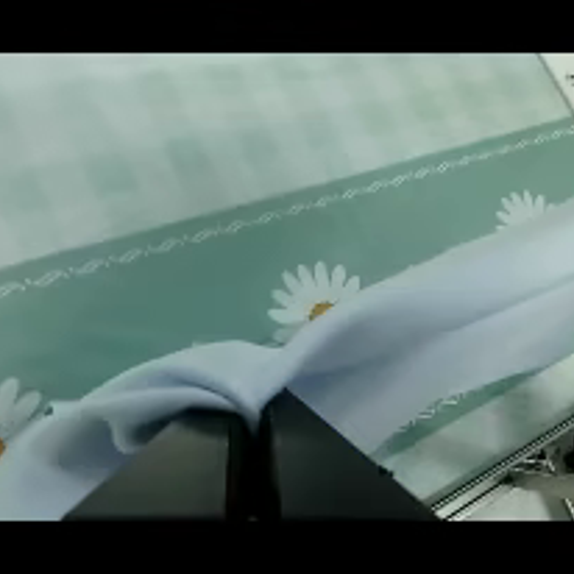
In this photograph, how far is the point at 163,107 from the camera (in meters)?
0.609

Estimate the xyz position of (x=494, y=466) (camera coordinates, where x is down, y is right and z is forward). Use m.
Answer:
(0.169, 0.195, 0.634)

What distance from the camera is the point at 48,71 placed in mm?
572

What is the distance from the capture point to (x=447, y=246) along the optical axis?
70.5cm

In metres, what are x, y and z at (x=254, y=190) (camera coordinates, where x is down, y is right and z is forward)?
(-0.089, -0.030, 0.620)

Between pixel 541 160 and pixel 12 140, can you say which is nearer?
pixel 12 140

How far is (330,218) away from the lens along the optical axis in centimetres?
64.7

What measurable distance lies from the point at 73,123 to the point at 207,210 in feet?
0.439

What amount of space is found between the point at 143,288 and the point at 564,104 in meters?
0.630

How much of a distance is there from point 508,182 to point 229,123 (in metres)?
0.344

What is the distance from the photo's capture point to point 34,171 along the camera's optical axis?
0.531 meters

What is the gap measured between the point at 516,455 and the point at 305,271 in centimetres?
27.1

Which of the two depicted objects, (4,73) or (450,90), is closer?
(4,73)

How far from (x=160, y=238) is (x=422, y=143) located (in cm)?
33.2

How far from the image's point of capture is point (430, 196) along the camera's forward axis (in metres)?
0.719

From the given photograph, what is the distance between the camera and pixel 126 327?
0.519 m

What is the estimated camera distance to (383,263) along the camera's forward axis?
0.658m

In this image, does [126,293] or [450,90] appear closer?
[126,293]

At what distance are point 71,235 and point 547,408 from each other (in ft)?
1.626

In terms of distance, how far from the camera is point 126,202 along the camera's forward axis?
1.829 feet

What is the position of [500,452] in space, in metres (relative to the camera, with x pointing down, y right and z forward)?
(0.158, 0.203, 0.644)
